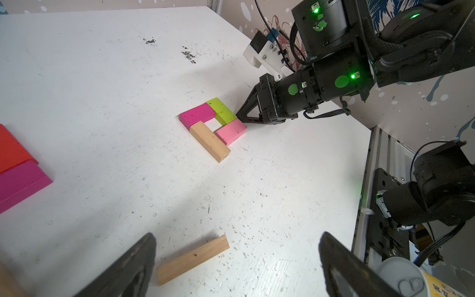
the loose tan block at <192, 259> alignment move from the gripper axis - 4.5 centimetres left and 9.0 centimetres down.
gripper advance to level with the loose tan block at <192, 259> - 4.2 centimetres.
